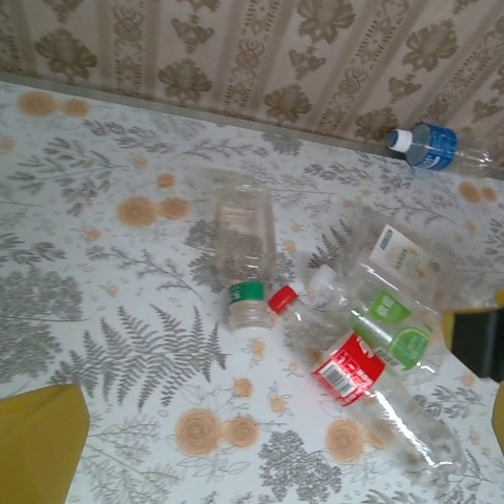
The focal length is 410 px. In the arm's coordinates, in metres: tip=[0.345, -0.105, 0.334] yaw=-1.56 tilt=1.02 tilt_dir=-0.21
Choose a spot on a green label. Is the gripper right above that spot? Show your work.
Green label: at (247, 291)
Where the gripper would land: (169, 467)
Error right in the picture ≈ 0.051 m
Error up in the picture ≈ 0.151 m
Picture right, in the arm's axes = (cos(yaw), sin(yaw)) = (cos(-1.56), sin(-1.56)) = (0.011, -1.000)
Picture up, in the arm's axes = (-sin(yaw), cos(yaw)) = (1.000, 0.011)
Move = error right × picture right + error up × picture up = 0.051 × (0.011, -1.000) + 0.151 × (1.000, 0.011) = (0.152, -0.049) m
Target = tip + move = (0.345, -0.105) + (0.152, -0.049) = (0.497, -0.154) m
Distance to move = √(0.152² + (-0.049)²) = 0.160 m
Lined up (within 0.02 m)? 0.160 ≥ 0.02, so no
